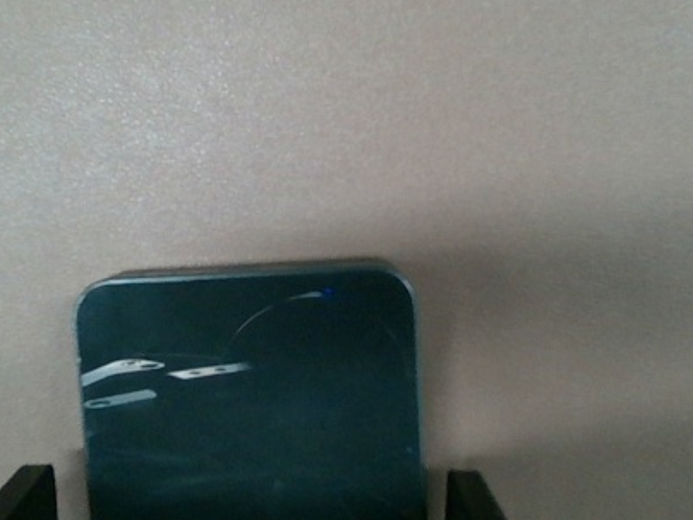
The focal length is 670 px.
- I want to know how far the black phone at (246, 397) is from the camera. Roughly is fine.
- roughly 142 mm
- From where this photo was taken, how far away is the surface at (541, 308)? Roughly is fine.
- roughly 154 mm
- How far is the surface at (18, 108) from me, looking through this camera? Roughly is fine.
- roughly 151 mm
- Give me the range from the camera to the surface at (189, 114). Roughly is fine.
- roughly 151 mm
- At what distance from the camera does the surface at (590, 182) appear? Roughly is fine.
- roughly 152 mm
- What's the camera depth reading for the surface at (301, 98)? Roughly is fine.
- roughly 151 mm
- For this image, determine the depth of the surface at (445, 436). Roughly is fine.
- roughly 156 mm
- The surface at (520, 203) is how far from the camera? Roughly is fine.
- roughly 152 mm
